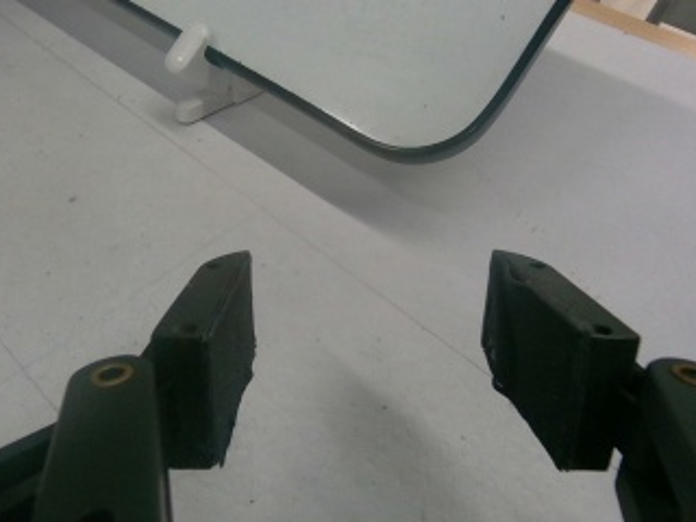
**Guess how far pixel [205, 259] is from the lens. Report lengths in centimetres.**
16.1

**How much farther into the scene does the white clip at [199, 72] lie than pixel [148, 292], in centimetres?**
4.1

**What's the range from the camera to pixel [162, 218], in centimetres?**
17.0

